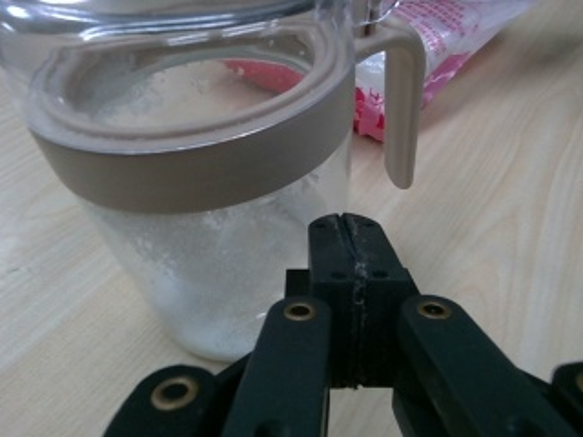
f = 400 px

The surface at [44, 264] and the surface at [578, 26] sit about 428 mm from each other.
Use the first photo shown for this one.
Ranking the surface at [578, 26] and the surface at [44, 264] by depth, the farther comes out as the surface at [578, 26].
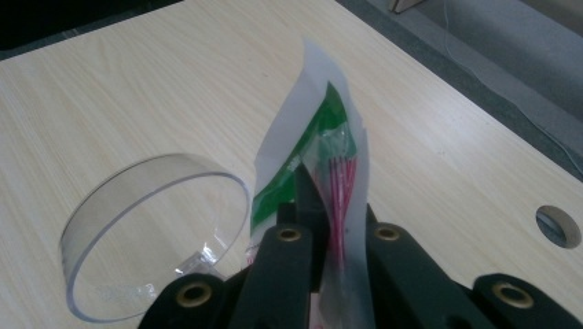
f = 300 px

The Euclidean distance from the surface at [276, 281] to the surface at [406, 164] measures 314 mm.
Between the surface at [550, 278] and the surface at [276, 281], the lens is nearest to the surface at [276, 281].
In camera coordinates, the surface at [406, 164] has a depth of 339 mm.
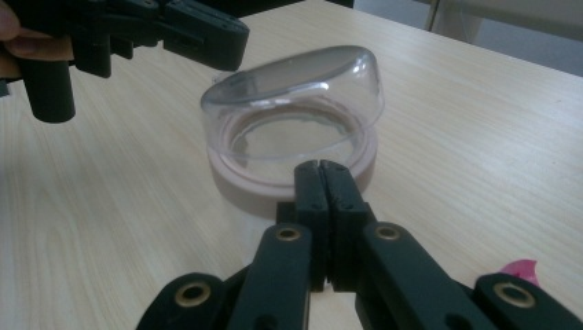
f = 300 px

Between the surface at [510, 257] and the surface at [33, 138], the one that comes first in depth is the surface at [510, 257].
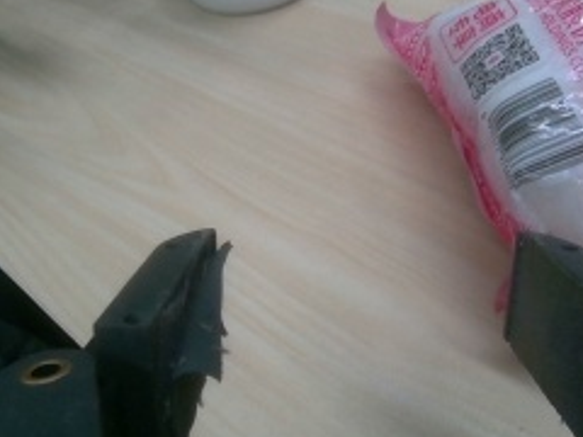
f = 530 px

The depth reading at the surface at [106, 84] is 264 mm.
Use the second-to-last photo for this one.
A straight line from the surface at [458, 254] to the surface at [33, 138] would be 390 mm long.
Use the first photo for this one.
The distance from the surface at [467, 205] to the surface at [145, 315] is 152 mm.
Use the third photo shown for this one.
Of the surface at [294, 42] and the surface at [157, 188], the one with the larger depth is the surface at [294, 42].
